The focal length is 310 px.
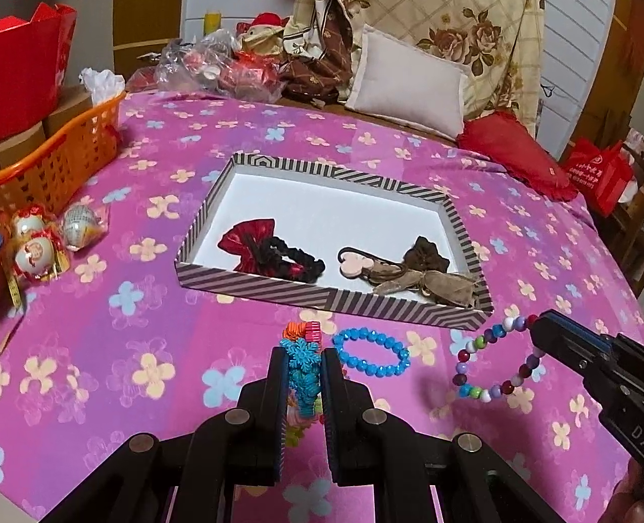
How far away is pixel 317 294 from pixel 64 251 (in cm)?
29.6

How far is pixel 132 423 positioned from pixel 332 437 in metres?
0.204

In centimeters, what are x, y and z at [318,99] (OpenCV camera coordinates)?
(-0.4, -50.4, 87.6)

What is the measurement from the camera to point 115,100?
0.365 meters

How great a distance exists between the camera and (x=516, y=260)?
1.457 feet

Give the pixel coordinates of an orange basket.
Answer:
(39, 166)

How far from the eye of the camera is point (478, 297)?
325 millimetres

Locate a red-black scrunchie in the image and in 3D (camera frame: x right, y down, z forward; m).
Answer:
[268, 255], at (-0.051, -0.006, 0.300)

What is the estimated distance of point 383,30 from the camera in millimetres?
884

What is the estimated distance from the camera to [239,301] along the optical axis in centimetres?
29.0

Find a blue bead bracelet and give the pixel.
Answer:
[370, 353]

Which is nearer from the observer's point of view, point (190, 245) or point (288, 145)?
point (190, 245)

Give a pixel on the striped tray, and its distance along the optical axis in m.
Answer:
(266,285), 0.275 m

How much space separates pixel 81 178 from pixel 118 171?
0.220ft

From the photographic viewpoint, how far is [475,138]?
849mm

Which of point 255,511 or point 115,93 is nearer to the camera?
point 255,511

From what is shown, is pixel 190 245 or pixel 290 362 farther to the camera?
pixel 190 245

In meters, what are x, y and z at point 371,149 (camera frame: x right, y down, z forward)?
(0.102, -0.227, 0.598)

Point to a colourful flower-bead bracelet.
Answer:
(302, 368)

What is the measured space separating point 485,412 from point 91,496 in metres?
0.315

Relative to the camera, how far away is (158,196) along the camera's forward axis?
360 mm

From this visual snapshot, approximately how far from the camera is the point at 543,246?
1.660 feet
